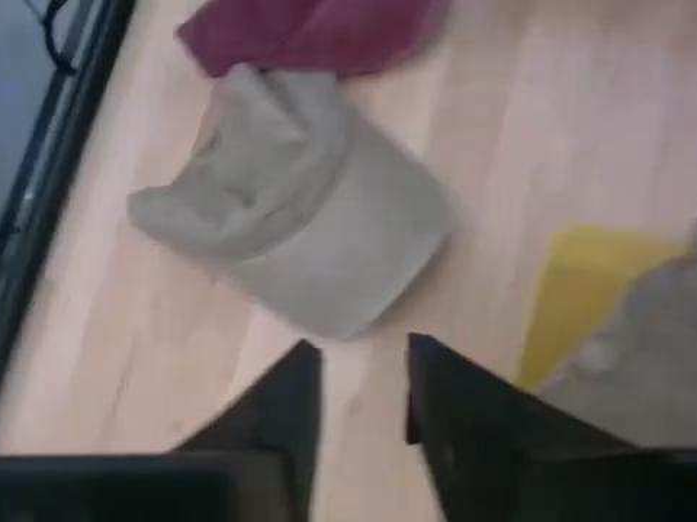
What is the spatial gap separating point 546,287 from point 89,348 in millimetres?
349

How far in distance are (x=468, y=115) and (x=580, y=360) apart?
0.181 meters

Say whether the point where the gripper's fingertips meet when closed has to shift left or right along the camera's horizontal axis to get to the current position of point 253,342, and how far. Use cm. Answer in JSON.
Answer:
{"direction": "left", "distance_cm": 7.2}

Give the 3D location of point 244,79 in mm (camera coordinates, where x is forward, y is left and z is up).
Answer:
(332, 75, 130)

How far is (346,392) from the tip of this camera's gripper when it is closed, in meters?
0.219

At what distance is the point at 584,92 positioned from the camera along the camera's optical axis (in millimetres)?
323

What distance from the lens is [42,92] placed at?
5.350 ft

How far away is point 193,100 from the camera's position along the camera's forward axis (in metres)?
0.397

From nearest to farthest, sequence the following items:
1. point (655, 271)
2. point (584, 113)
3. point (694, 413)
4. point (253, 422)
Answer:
point (253, 422)
point (694, 413)
point (655, 271)
point (584, 113)

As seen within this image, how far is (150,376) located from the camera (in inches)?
13.89

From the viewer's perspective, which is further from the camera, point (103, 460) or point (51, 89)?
point (51, 89)

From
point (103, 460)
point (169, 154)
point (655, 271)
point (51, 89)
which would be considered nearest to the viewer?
point (103, 460)

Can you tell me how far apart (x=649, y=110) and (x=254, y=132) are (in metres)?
0.258

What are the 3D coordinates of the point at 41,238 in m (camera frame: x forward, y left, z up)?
(0.395, 0.272, 0.020)

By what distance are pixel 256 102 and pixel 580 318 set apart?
0.826ft

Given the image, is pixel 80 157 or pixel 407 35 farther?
pixel 80 157

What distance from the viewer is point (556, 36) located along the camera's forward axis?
0.335 metres

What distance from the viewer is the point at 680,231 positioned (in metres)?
0.293

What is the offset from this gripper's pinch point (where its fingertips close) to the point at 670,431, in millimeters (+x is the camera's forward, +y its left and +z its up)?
(111, -143, -57)

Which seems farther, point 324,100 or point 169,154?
point 169,154

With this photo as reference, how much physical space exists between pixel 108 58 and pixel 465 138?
0.335 metres

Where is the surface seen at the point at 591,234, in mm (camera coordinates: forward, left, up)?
(304, -151, 17)

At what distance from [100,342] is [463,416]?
37.1cm

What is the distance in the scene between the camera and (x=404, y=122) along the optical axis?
0.348m

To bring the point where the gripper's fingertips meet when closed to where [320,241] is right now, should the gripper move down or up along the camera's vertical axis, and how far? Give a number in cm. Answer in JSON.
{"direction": "up", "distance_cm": 3.3}

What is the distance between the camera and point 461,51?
0.349m

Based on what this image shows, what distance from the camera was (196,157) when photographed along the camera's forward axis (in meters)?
0.379
